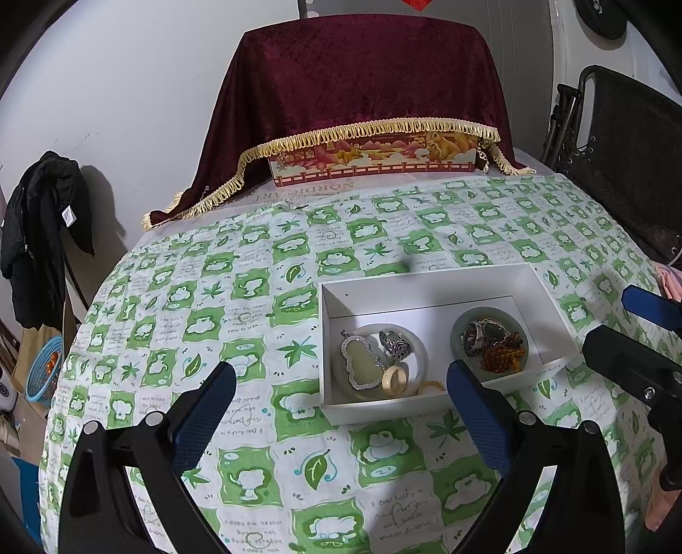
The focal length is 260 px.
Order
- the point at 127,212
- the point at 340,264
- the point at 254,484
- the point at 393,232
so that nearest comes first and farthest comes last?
the point at 254,484
the point at 340,264
the point at 393,232
the point at 127,212

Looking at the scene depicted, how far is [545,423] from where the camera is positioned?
5.23 inches

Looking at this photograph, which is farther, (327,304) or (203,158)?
(203,158)

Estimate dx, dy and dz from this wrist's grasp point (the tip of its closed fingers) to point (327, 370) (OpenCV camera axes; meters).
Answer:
(-0.008, 0.018, 0.034)

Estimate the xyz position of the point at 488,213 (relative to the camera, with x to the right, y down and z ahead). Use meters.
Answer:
(0.210, -0.109, 0.320)

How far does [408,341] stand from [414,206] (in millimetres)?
214

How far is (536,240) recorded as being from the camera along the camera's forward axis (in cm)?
27.1

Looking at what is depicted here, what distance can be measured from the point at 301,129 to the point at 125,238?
2.659 ft

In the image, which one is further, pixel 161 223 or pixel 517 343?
pixel 161 223

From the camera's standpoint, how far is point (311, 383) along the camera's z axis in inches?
7.22

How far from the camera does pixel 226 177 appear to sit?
1.325 ft

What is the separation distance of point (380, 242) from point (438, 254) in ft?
0.219

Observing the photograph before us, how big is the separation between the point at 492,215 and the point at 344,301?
0.264 meters

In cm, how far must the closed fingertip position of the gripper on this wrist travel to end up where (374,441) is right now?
7.3

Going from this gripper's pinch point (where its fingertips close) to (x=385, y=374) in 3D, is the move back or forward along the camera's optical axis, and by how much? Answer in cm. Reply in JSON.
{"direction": "forward", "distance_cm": 3.8}

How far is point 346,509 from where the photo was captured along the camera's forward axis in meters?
0.119

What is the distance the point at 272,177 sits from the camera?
1.647 feet

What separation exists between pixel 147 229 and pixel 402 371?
53.7 cm

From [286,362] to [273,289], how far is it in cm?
8.8

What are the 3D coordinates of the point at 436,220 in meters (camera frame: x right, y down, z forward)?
(0.123, -0.090, 0.315)

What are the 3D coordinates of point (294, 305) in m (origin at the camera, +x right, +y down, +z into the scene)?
(-0.043, 0.014, 0.236)

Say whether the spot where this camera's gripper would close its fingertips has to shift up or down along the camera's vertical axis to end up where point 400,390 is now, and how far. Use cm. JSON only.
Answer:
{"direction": "down", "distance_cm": 3.6}

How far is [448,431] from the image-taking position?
0.149 m

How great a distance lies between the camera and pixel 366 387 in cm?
16.9

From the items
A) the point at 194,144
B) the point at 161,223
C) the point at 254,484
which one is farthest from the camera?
the point at 194,144

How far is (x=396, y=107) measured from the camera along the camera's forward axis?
353 millimetres
